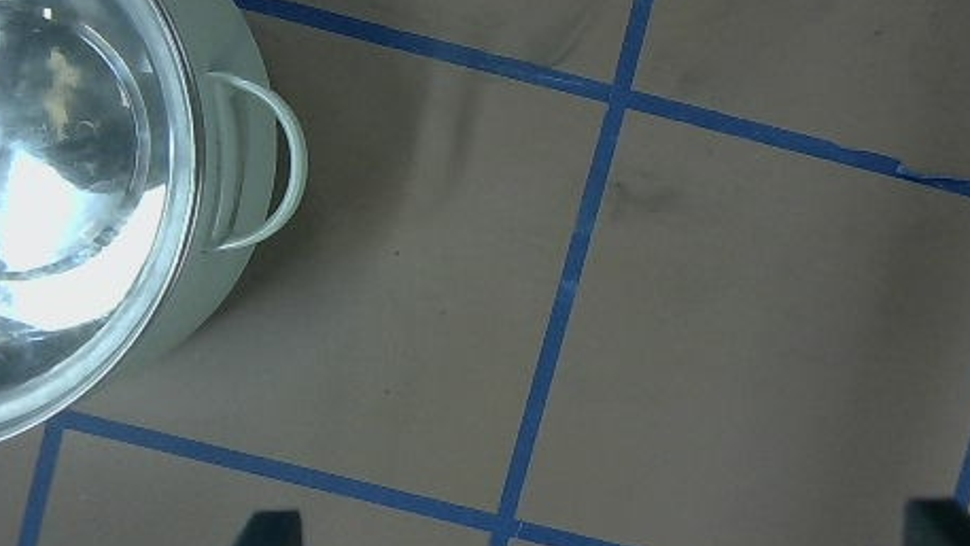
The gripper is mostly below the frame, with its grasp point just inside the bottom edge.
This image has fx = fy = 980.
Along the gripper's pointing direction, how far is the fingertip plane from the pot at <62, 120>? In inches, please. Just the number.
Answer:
10.3
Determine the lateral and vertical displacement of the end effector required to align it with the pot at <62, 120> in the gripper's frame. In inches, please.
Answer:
left: 8.2, up: 2.0
